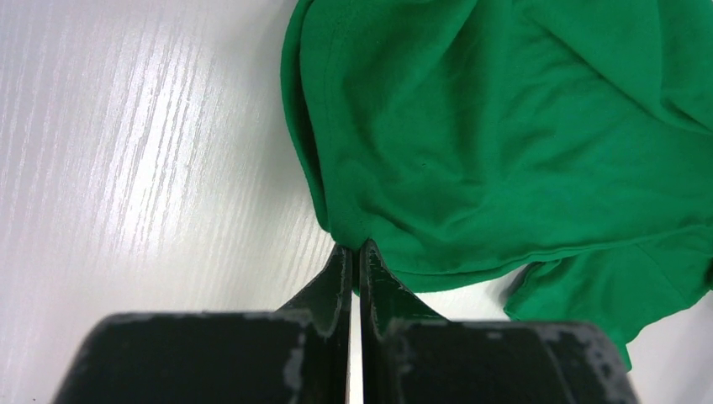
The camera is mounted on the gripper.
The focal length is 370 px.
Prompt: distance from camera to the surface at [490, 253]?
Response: 23.2 cm.

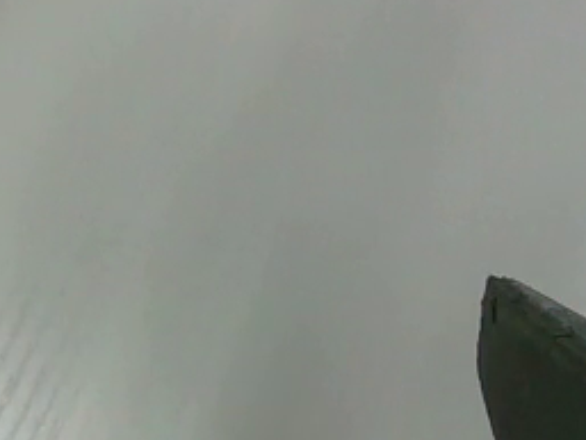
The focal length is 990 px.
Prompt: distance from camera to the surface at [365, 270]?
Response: 25.6 cm.

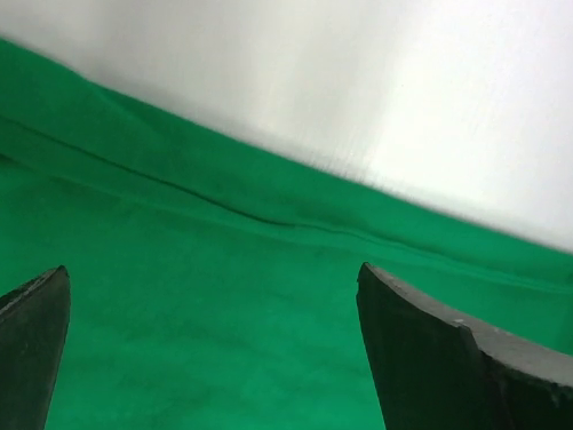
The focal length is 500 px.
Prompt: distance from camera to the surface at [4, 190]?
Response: 16.2 cm.

